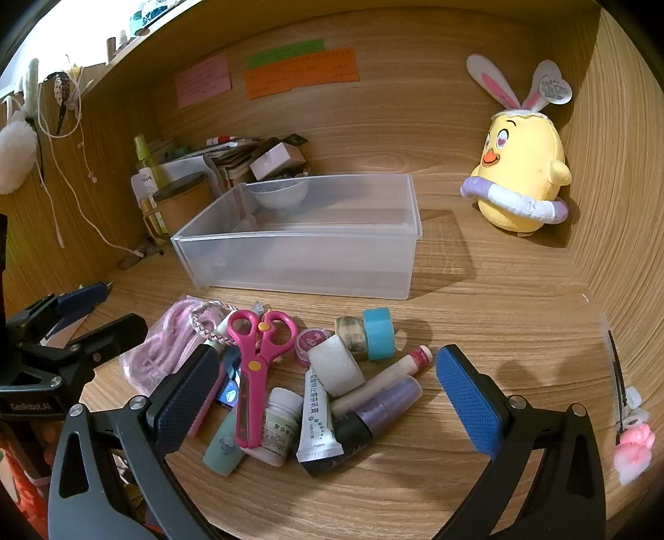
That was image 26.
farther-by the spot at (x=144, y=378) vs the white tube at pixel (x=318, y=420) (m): 0.040
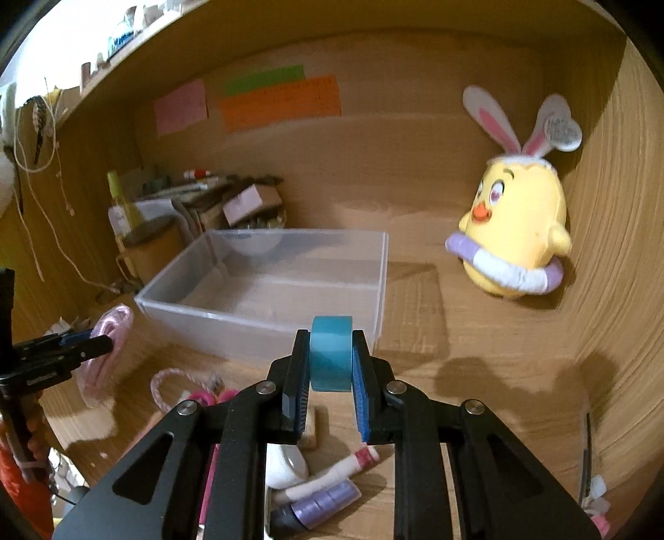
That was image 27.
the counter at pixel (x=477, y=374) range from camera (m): 0.203
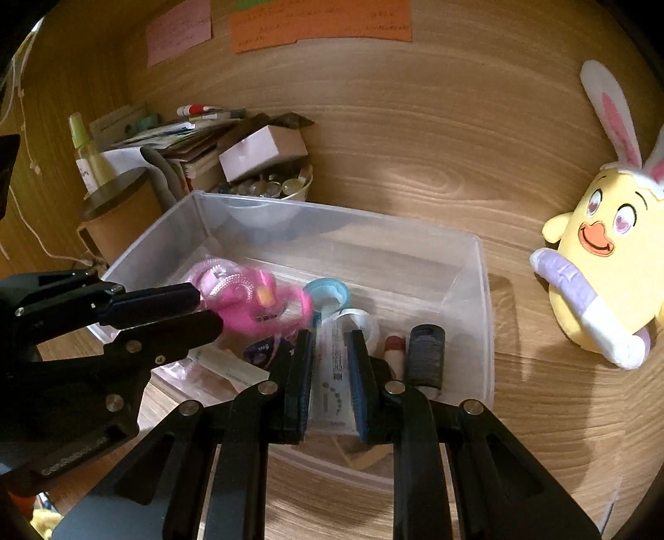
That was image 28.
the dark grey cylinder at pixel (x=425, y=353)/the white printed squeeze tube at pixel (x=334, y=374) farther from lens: dark grey cylinder
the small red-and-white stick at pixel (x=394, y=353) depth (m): 0.163
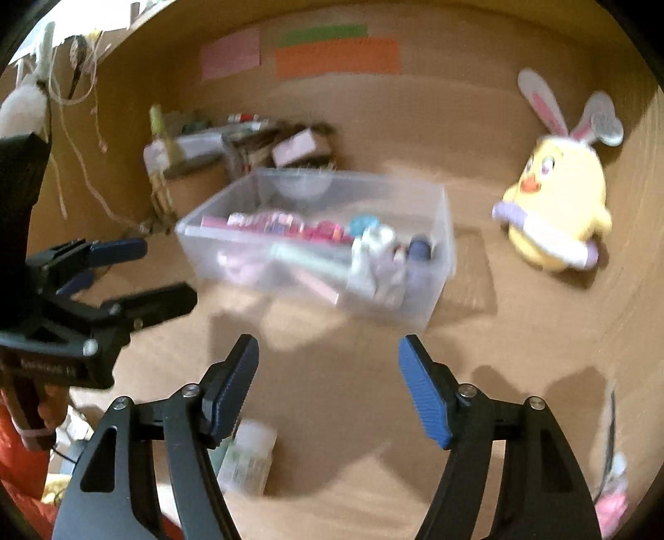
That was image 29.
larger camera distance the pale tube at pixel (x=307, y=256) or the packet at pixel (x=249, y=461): pale tube
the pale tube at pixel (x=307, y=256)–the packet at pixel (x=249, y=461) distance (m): 0.150
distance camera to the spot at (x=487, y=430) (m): 0.053
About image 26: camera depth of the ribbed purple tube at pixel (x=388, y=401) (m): 0.141
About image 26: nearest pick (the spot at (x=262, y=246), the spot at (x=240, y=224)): spot at (x=262, y=246)
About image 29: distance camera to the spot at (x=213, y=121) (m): 0.428
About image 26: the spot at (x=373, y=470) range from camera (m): 0.123
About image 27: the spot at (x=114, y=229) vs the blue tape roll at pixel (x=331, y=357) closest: blue tape roll at pixel (x=331, y=357)
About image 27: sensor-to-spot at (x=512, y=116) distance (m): 0.241
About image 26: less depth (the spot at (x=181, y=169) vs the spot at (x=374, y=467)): spot at (x=374, y=467)
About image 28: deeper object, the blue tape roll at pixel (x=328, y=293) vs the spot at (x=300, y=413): blue tape roll at pixel (x=328, y=293)
